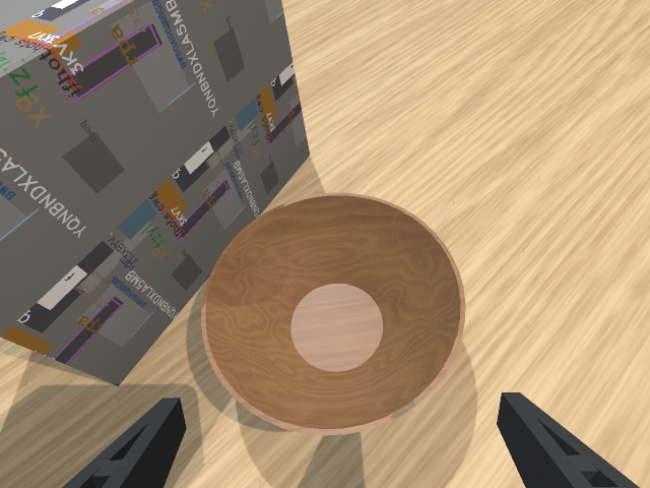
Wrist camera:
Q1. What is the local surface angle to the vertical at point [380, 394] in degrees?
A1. 37

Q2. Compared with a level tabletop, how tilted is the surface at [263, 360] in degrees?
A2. 52

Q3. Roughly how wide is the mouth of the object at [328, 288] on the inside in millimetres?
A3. 90

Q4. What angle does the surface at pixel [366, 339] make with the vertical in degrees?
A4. 90

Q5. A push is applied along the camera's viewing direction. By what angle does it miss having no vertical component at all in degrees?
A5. 55

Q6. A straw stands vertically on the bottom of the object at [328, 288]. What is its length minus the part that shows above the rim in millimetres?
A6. 33

